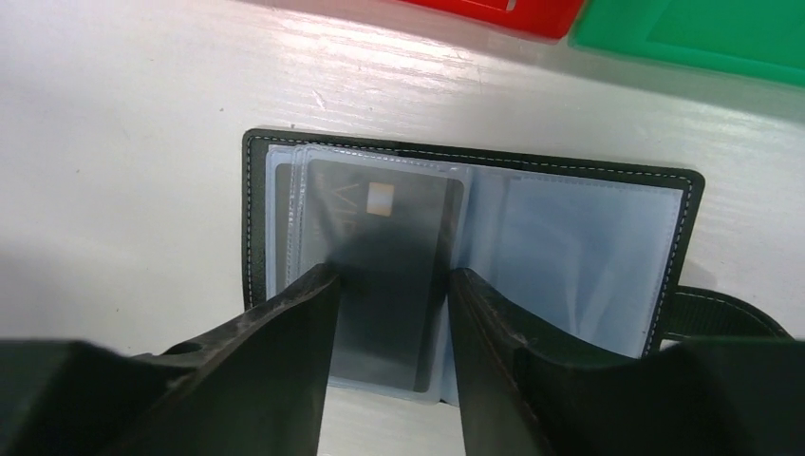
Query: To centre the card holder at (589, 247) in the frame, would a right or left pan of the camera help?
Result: Right
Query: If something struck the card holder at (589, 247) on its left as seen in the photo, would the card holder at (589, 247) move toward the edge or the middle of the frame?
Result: The edge
